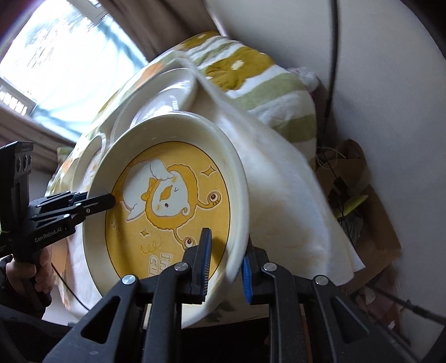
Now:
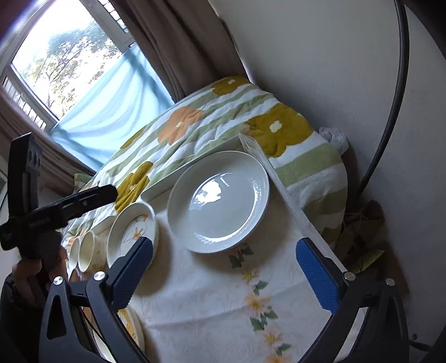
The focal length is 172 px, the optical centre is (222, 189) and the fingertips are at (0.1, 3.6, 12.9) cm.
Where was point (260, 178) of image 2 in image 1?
[189, 80]
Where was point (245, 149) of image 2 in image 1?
[182, 66]
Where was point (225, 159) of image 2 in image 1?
[167, 78]
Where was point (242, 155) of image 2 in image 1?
[179, 70]
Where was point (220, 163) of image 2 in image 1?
[164, 82]
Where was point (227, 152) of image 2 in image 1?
[168, 72]
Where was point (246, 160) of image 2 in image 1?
[182, 72]
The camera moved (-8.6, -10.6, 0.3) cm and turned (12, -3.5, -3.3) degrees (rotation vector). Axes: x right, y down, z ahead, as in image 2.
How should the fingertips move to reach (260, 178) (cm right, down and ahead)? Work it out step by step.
Same point in image 1: (189, 80)
Lens distortion: too large to triangulate
Depth ≈ 27.2 cm
Right of the camera = (x − centre x) × depth / focal length = (260 − 222) × 27.2 / 172 = 6.0 cm
Down from the camera = (y − centre y) × depth / focal length = (178 − 189) × 27.2 / 172 = -1.7 cm
Offset = (right, down, depth) − fingertips = (6.0, -1.7, 27.2) − (0.1, 3.6, 12.9) = (5.9, -5.3, 14.3) cm
Would the fingertips close on that exact spot? no
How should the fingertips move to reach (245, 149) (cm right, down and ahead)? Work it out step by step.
Same point in image 1: (182, 66)
Lens distortion: too large to triangulate
Depth ≈ 32.2 cm
Right of the camera ≈ 4.5 cm
Down from the camera ≈ -7.7 cm
Offset = (right, down, depth) − fingertips = (4.5, -7.7, 32.2) − (0.1, 3.6, 12.9) = (4.4, -11.3, 19.3) cm
Would the fingertips close on that exact spot? no
